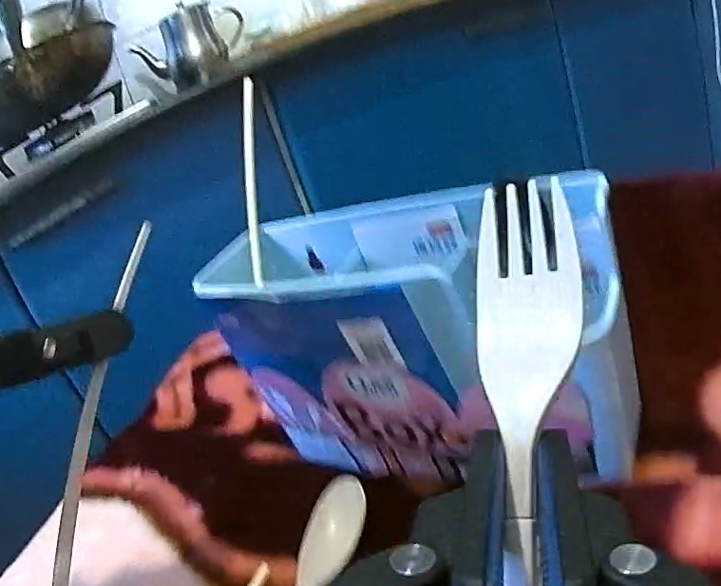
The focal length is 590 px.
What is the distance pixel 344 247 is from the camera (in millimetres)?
295

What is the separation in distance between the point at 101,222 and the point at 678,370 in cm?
62.1

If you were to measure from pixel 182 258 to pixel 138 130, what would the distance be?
0.539 feet

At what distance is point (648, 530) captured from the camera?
19.0 centimetres

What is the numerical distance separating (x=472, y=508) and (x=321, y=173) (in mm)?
682

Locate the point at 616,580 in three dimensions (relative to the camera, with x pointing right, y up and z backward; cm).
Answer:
(3.4, -4.1, -6.9)

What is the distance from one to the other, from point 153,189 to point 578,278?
2.046ft

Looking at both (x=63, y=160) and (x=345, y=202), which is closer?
(x=63, y=160)

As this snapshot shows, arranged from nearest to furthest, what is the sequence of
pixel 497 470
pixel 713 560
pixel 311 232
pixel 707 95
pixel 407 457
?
1. pixel 497 470
2. pixel 713 560
3. pixel 407 457
4. pixel 311 232
5. pixel 707 95

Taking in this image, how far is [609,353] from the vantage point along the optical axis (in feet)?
0.646

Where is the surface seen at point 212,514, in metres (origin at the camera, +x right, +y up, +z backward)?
(-0.086, -0.118, -0.297)

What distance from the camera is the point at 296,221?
11.99 inches

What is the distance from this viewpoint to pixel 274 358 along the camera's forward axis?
0.261 m

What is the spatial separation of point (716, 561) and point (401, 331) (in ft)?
0.471

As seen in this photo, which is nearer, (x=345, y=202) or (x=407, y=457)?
(x=407, y=457)

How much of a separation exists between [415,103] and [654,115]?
0.512m

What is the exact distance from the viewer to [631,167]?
3.180ft

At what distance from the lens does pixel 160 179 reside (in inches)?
26.01

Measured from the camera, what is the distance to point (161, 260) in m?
0.688

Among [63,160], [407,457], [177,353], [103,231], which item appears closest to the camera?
[407,457]

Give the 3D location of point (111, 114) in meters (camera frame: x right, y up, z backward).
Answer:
(-0.421, 0.281, -0.862)

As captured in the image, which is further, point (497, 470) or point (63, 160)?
point (63, 160)

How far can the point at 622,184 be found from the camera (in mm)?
465
